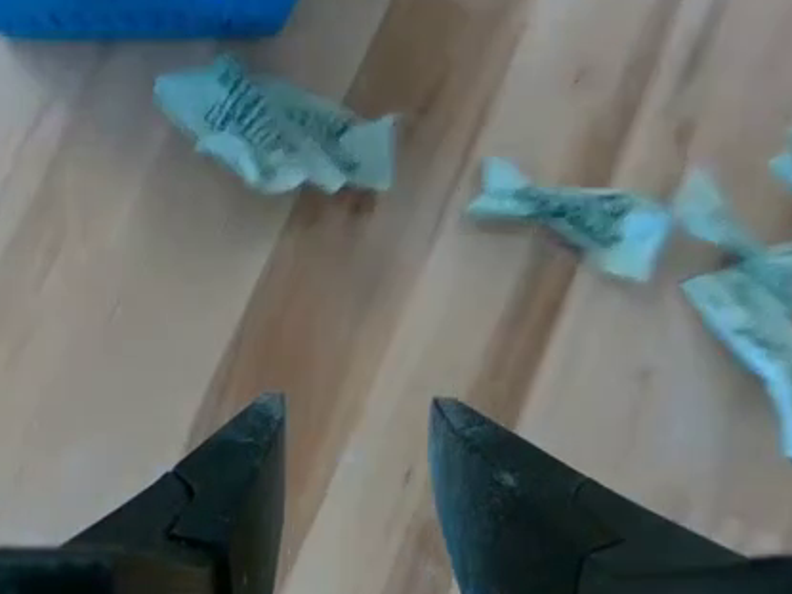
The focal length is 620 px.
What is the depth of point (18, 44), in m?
0.19
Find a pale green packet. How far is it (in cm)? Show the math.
Pixel: (273, 128)
Edge pixels: (155, 90), (391, 178)
Span in the image = √((391 - 155)² + (178 - 90)²) = 252 px
Physical span ≈ 7.2 cm
Depth = focal length · physical span / span in the image = 620 · 7.2 / 252 = 17.7 cm
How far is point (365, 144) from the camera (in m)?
0.18
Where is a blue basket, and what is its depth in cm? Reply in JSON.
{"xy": [35, 4], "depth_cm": 16.6}
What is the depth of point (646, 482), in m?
0.18
